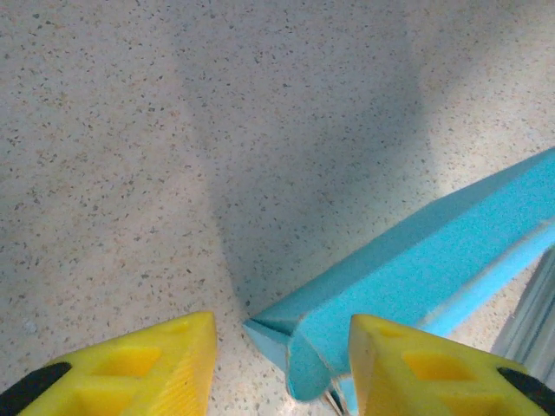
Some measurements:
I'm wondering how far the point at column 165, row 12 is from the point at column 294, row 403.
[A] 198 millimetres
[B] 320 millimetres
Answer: B
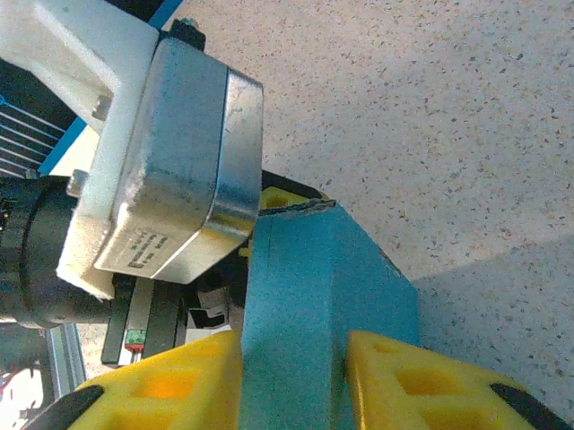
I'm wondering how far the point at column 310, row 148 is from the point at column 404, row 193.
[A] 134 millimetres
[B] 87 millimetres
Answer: B
